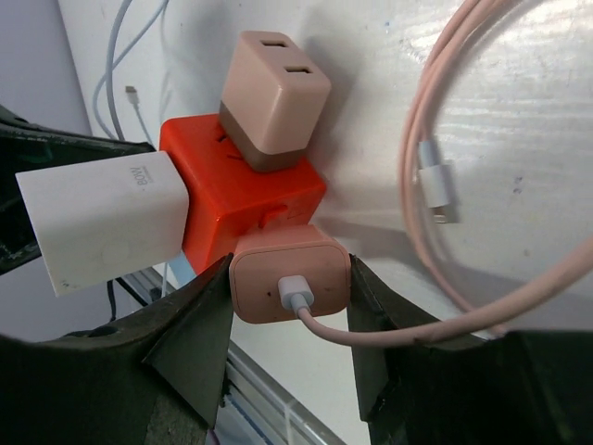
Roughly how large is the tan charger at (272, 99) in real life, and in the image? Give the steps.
True span ≈ 5.5 cm
Endpoints: (250, 165), (292, 41)
Span in pixels = √((292 - 250)² + (165 - 41)²) = 131 px
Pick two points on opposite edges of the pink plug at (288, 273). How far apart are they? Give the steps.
True span ≈ 4.2 cm
Endpoints: (230, 281), (350, 265)
Span in pixels = √((350 - 230)² + (281 - 265)²) = 121 px
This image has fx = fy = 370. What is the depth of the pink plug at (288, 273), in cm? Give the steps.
Depth = focal length × true span / span in pixels = 370 × 4.2 / 121 = 12.8 cm
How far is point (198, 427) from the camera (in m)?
0.096
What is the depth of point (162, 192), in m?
0.148
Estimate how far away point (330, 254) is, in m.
0.126
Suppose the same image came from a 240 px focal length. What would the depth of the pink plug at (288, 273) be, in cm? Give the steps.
Depth = focal length × true span / span in pixels = 240 × 4.2 / 121 = 8.3 cm
